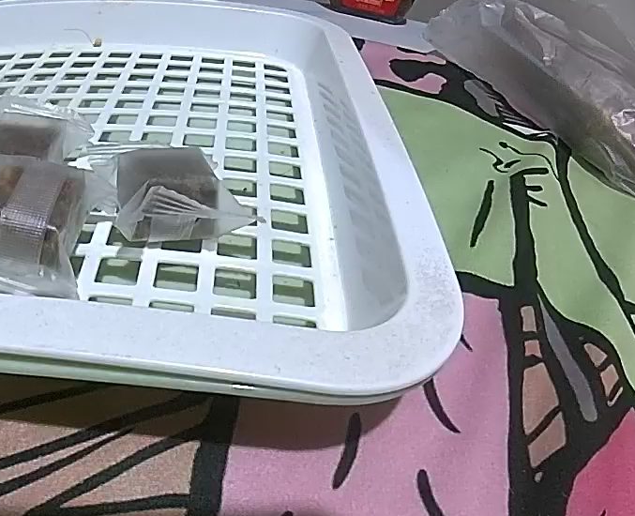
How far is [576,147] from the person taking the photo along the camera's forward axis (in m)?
0.320

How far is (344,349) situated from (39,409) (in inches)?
2.95

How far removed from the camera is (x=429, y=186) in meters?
0.244

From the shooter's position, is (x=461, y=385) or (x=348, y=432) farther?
(x=461, y=385)

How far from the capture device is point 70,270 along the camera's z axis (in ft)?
0.443

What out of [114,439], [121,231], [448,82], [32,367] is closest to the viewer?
[32,367]

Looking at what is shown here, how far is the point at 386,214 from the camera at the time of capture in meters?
0.155

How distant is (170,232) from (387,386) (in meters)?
0.074

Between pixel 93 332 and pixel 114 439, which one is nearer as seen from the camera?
pixel 93 332

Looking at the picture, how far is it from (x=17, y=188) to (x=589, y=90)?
0.307 meters

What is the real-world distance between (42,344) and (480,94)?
33.2 cm

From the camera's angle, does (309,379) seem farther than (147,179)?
No

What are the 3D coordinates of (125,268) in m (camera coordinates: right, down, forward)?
(-0.051, 0.002, 0.150)

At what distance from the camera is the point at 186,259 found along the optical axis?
0.157m

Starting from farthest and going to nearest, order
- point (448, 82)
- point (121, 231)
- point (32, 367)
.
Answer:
point (448, 82) → point (121, 231) → point (32, 367)

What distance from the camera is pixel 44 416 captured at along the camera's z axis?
4.82 inches

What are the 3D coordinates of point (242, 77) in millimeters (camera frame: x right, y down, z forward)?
(-32, -89, 274)

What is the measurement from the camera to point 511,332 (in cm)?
18.1

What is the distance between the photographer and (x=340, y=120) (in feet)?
0.716

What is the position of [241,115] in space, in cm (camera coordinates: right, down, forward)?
(-2.9, -6.0, 23.6)

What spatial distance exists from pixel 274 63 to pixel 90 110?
4.39 inches

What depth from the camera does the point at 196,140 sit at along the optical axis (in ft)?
0.704

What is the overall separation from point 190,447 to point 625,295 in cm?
18.6
